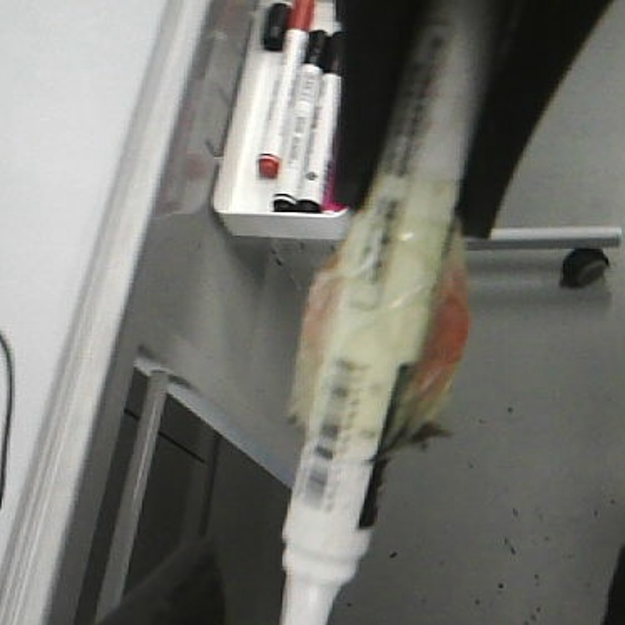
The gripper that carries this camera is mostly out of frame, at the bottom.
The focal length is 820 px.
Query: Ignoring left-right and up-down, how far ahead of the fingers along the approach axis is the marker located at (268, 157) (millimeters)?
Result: 433 millimeters.
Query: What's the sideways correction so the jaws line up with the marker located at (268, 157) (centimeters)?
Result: Left 9 centimeters.
